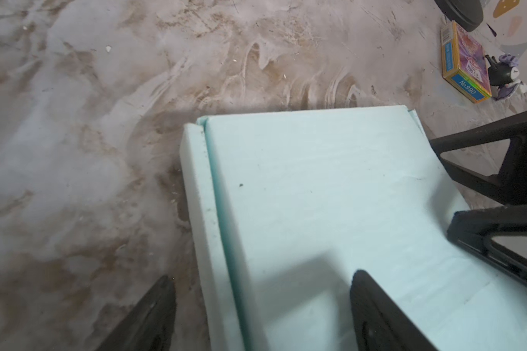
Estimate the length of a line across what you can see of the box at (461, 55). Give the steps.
Real span ≈ 9.7 cm
Edge pixels: (456, 23), (469, 99)
Span in pixels = sqrt((469 - 456)^2 + (99 - 23)^2) = 77 px
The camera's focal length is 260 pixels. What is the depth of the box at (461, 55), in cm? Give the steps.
Distance = focal length * real span / span in pixels = 260 * 9.7 / 77 = 32.8 cm
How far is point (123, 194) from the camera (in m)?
0.12
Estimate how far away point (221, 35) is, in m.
0.18
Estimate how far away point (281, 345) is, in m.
0.08
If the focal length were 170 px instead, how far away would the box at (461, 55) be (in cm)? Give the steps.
Distance = focal length * real span / span in pixels = 170 * 9.7 / 77 = 21.4 cm
